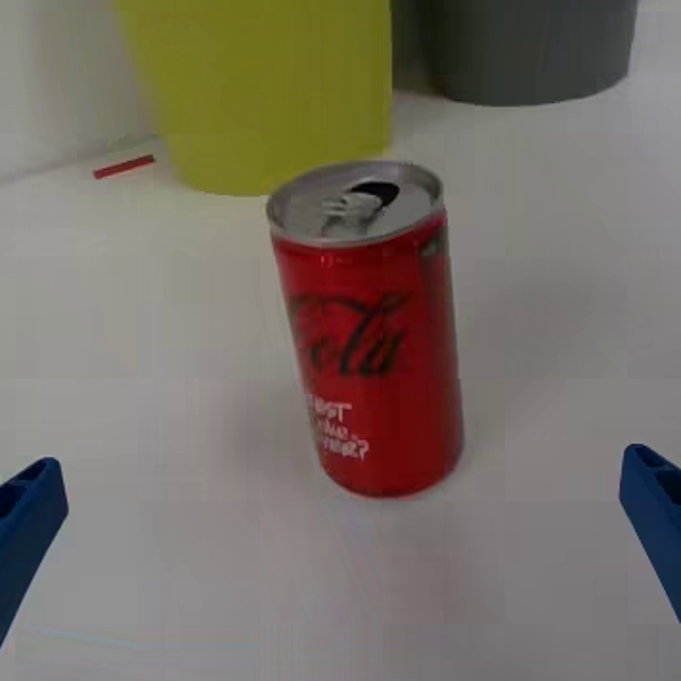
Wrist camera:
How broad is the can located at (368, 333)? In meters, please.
Around 0.050 meters across.
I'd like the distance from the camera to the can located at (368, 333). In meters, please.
The depth is 0.215 meters.
